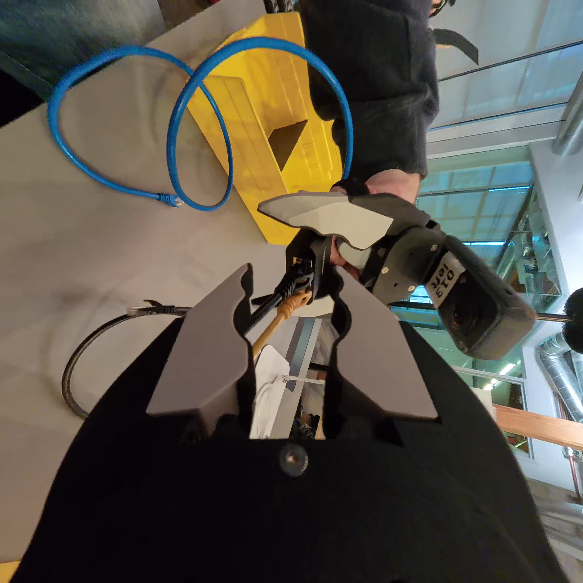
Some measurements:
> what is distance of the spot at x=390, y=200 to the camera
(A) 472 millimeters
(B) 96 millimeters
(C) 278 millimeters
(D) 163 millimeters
(D) 163 millimeters
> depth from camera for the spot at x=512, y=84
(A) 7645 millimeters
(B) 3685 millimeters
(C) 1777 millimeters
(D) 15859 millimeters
(B) 3685 millimeters
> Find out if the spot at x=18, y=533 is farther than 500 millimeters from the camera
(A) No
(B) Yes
(A) No
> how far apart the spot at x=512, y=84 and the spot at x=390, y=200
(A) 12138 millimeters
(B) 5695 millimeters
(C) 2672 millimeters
(B) 5695 millimeters
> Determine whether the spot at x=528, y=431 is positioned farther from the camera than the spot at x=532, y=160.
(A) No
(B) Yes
(A) No
